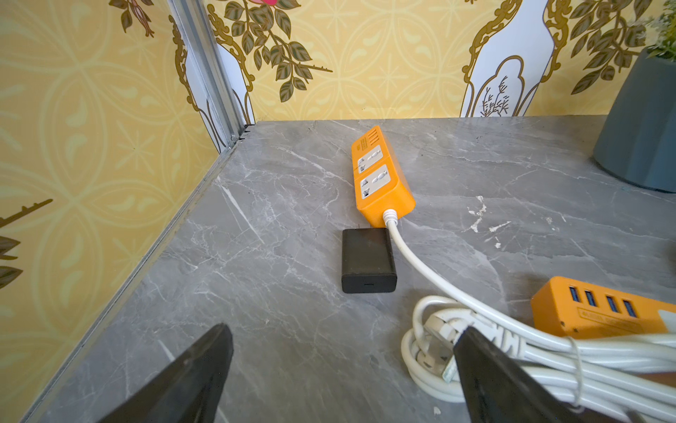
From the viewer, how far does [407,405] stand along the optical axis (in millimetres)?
159

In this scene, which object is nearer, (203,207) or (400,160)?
(203,207)

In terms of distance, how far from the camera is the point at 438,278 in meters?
0.17

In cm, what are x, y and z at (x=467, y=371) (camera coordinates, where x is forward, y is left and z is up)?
(8.8, -4.8, -5.8)

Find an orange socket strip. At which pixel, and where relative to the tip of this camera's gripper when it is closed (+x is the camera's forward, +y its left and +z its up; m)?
(381,175), offset (0.154, -0.043, 0.080)

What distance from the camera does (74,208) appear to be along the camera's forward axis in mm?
246

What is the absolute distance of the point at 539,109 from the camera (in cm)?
45.8

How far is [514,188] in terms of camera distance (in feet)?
0.98

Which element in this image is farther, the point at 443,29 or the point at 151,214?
the point at 443,29

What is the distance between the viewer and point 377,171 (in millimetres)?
256

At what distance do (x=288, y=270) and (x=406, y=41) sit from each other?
399mm

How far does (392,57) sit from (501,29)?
6.99 inches

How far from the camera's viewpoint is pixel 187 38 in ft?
1.26

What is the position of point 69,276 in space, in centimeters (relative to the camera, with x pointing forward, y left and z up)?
(23.9, 27.5, -6.8)

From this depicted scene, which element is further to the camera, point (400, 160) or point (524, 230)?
point (400, 160)

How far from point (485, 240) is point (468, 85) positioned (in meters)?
0.32

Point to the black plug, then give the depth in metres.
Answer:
(367, 261), 0.207 metres

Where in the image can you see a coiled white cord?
(507, 343)

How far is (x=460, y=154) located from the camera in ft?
1.18

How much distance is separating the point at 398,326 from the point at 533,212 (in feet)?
0.68
